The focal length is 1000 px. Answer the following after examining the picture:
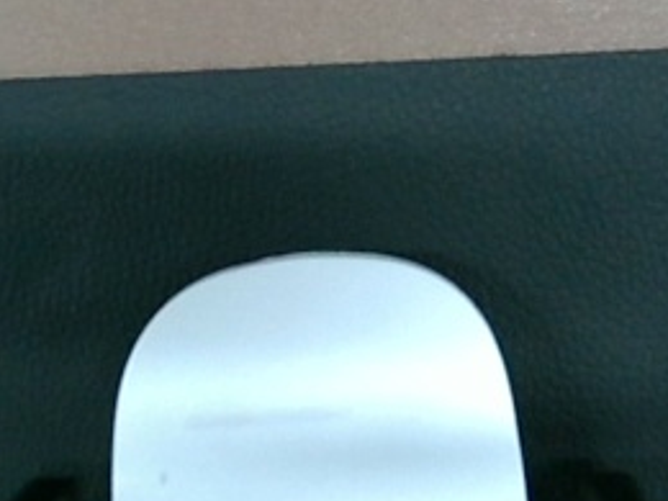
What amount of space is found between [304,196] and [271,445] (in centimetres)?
3.6

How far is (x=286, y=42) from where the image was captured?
0.485 feet

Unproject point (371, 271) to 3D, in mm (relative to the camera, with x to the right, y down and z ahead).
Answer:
(6, 3, 150)

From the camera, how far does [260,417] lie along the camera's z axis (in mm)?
147

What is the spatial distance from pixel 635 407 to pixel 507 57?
5.7 centimetres

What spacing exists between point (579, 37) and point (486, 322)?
4.5 centimetres

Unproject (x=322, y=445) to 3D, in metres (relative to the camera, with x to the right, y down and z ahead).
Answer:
(-0.001, 0.027, 0.146)

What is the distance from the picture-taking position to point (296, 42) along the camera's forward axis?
0.15 metres

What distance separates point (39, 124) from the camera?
0.15 m

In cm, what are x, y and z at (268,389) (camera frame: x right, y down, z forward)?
(-0.9, 1.9, 14.7)

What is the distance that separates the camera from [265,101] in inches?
5.88

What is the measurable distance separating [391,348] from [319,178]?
0.090 ft

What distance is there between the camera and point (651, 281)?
15.0 centimetres

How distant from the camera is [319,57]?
148mm

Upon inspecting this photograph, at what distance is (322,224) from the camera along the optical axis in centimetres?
15.2

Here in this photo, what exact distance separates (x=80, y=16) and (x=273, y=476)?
2.89 inches

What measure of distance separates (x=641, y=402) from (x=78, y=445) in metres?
0.09

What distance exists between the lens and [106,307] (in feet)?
0.52
